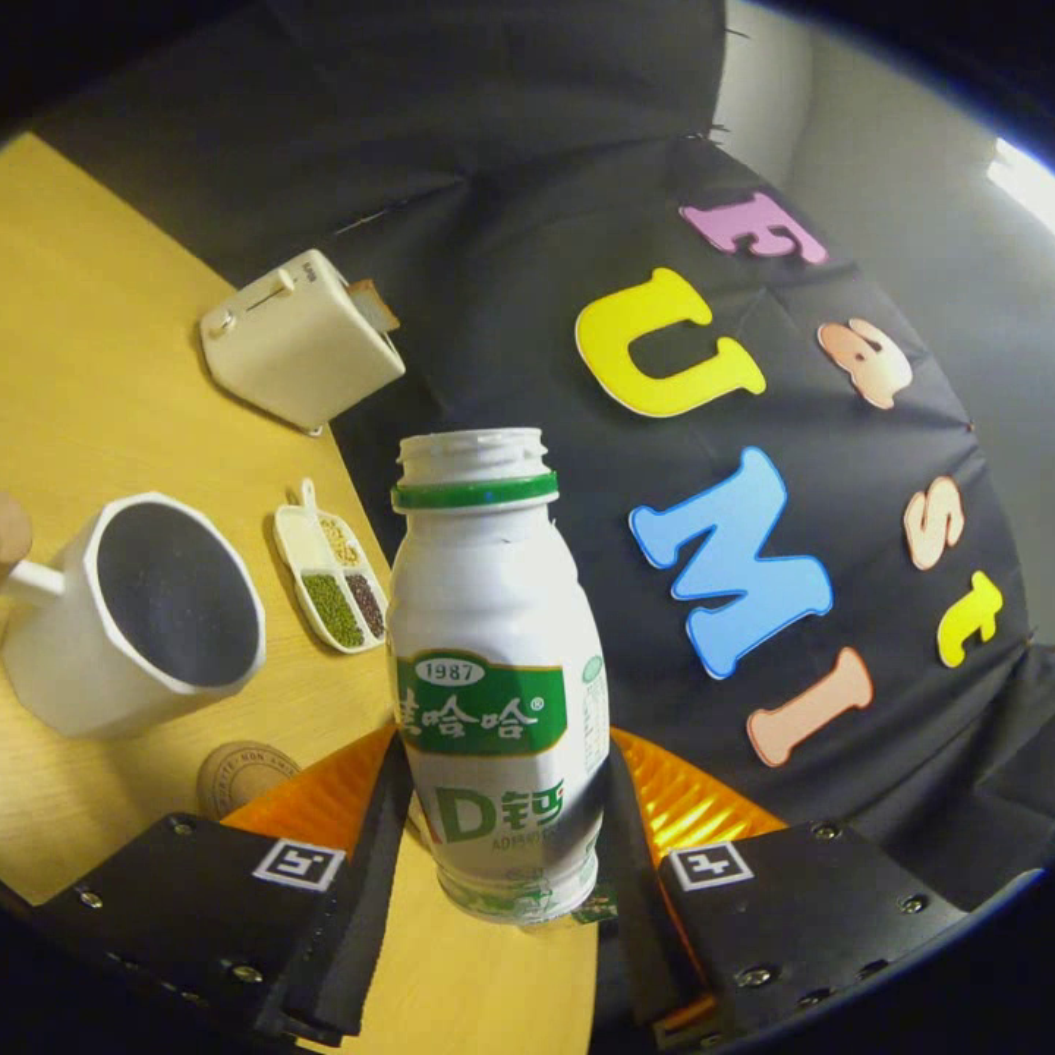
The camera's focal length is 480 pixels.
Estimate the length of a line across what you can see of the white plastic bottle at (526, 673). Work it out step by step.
True span ~ 4.8 cm
Edges: (396, 689), (604, 664)
Span in pixels = sqrt((604 - 396)**2 + (689 - 664)**2) = 209 px
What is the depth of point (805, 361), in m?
0.793
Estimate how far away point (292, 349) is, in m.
0.431
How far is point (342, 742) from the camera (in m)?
0.320
